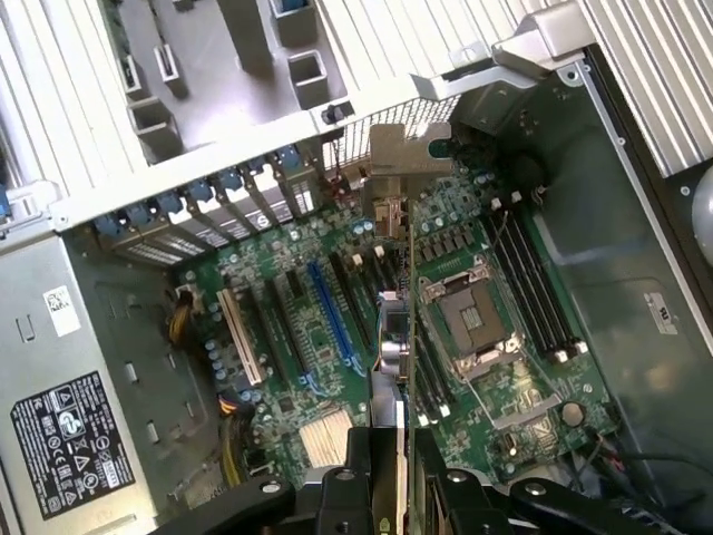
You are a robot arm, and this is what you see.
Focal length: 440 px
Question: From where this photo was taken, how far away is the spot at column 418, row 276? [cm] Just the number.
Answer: 39.9

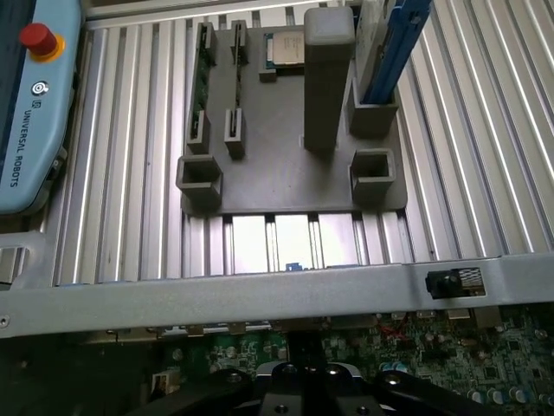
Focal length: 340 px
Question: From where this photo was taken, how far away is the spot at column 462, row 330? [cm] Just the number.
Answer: 25.1

